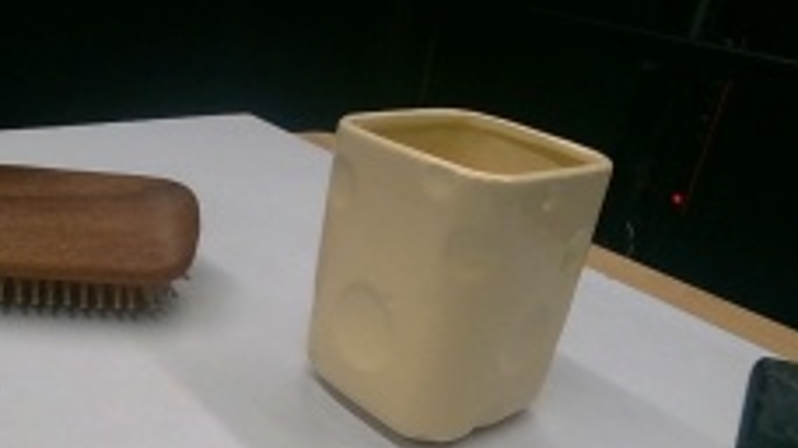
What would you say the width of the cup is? About 9.5 centimetres, judging by the image.
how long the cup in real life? That's around 13.6 centimetres.
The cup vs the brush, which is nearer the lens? The closer one is the cup.
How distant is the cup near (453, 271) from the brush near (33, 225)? Somewhere around 19.5 centimetres.
